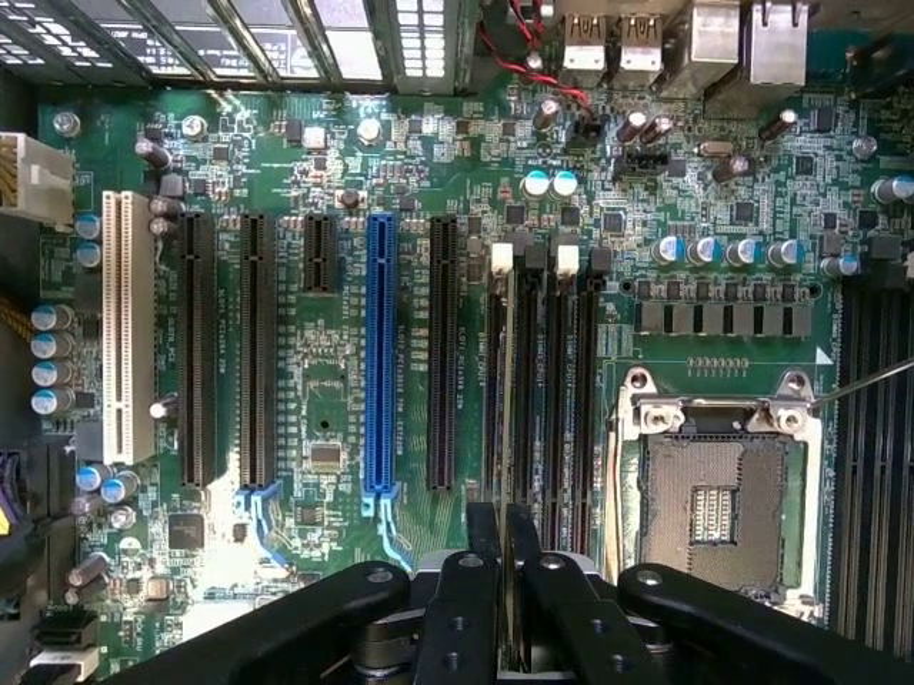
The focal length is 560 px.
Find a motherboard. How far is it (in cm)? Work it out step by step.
Location: (376, 314)
Edge pixels: (67, 381), (834, 364)
Span in pixels = √((834 - 67)² + (381 - 364)²) = 767 px
Physical span ≈ 26.4 cm
Distance from the camera = focal length · physical span / span in pixels = 560 · 26.4 / 767 = 19.3 cm
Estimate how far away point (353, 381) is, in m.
0.192
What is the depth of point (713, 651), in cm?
8.9
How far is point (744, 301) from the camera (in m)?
0.194
